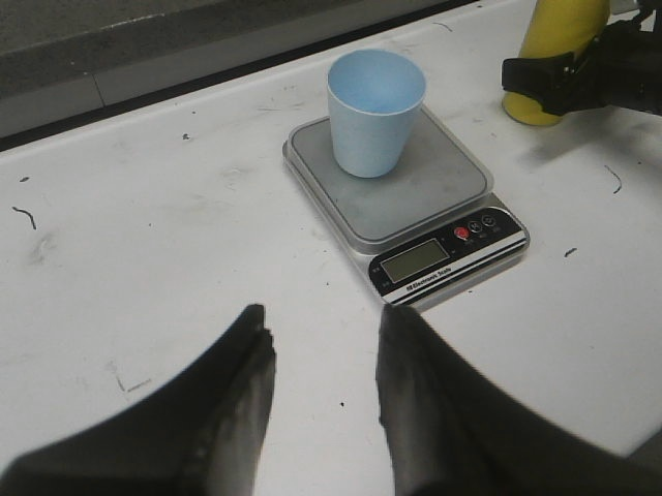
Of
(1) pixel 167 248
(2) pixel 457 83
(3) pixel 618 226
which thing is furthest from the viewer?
(2) pixel 457 83

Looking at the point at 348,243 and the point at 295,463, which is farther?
the point at 348,243

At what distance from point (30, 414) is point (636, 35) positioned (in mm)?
551

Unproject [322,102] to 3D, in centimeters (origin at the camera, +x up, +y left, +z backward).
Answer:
(13.2, 1.0, -54.7)

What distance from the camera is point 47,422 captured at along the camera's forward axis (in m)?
0.342

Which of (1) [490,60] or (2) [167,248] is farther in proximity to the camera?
(1) [490,60]

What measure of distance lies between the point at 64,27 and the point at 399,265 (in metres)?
0.351

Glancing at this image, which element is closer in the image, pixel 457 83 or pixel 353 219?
pixel 353 219

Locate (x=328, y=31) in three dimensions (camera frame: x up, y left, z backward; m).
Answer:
(0.227, 0.004, -0.597)

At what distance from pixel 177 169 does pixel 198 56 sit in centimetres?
12.9

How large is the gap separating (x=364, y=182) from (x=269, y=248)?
0.099m

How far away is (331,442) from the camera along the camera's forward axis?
1.124ft

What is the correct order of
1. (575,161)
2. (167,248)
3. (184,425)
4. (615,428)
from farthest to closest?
1. (575,161)
2. (167,248)
3. (615,428)
4. (184,425)

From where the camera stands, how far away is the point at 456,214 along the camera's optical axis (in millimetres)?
431

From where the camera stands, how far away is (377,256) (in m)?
0.406

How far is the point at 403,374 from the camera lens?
0.335 feet

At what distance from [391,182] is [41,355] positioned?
0.299m

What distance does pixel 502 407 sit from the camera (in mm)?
78

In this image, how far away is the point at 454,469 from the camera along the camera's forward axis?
74 mm

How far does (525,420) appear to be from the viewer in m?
0.074

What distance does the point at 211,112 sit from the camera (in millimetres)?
529

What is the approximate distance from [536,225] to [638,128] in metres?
0.194

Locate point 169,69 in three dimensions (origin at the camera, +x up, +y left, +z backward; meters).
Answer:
(0.158, 0.165, -0.519)
